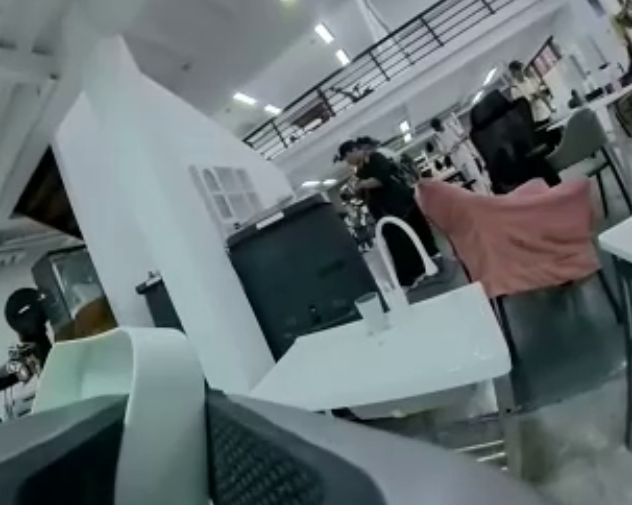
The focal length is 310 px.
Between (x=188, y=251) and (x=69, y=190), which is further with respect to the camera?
(x=69, y=190)

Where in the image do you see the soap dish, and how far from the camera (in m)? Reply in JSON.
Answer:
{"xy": [153, 460], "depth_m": 0.083}

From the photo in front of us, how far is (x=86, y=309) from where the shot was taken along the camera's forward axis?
64.59 inches

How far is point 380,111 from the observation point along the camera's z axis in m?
5.757

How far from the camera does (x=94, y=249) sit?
171.8cm

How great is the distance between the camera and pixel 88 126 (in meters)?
1.699

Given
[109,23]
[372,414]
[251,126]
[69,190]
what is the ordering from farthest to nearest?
[251,126]
[69,190]
[109,23]
[372,414]

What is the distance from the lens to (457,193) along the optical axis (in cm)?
132.8

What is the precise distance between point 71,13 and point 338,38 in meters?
5.892

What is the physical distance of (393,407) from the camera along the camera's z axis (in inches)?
31.75

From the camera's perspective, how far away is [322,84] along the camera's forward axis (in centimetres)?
612.2

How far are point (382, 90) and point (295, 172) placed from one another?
217.8cm

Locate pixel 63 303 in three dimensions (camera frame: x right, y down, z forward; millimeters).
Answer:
(-2060, 482, 2055)

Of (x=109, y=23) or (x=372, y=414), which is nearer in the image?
(x=372, y=414)

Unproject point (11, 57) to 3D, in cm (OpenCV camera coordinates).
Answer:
(-153.6, -111.3, 97.7)

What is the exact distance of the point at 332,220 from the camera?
1422 mm

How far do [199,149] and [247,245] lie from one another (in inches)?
75.07

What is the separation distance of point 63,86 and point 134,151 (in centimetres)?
86.9

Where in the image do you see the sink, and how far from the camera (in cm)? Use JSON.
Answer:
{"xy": [393, 349], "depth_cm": 97.0}
